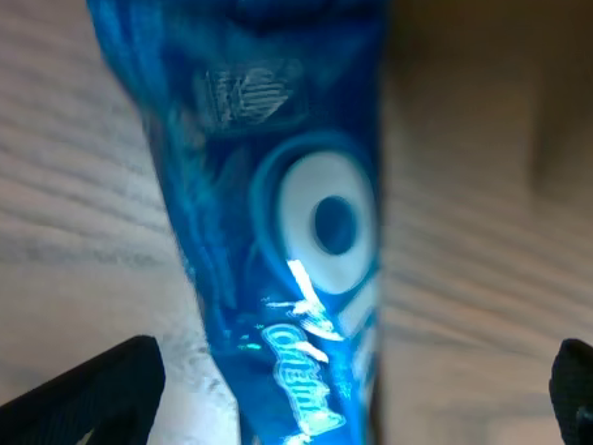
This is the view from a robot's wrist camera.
### Using the camera on the wrist, should the hand be nudged up or down to point right at the blue Oreo pack?
[1] up
[2] down
1

### Left or right of the gripper: the blue Oreo pack?
[1] right
[2] left
2

